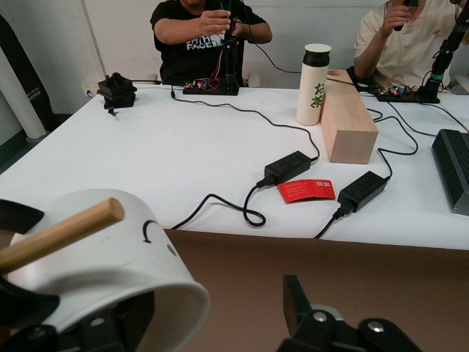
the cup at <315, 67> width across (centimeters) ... 6.6
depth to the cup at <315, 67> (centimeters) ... 73.0
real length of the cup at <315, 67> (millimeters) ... 216
